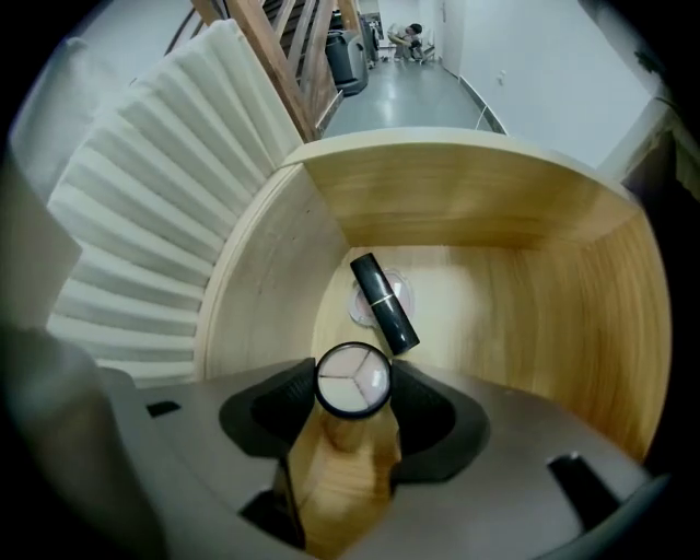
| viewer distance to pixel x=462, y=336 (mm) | 115 |
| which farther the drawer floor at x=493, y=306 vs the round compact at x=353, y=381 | drawer floor |
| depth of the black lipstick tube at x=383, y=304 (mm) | 120 |
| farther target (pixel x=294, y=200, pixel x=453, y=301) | pixel x=453, y=301 |
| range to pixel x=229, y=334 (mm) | 67 |
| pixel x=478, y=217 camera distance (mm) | 96 |
